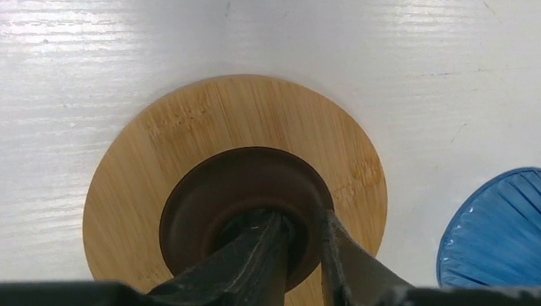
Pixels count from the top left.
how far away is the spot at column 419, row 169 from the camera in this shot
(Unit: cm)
About 17.7 cm.
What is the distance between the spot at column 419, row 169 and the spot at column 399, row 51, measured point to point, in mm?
About 56 mm.
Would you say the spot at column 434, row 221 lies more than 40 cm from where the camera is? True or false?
False.
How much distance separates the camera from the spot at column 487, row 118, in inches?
About 7.0 in.
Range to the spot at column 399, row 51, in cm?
About 15.9 cm.
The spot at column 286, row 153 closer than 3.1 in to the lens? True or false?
False.
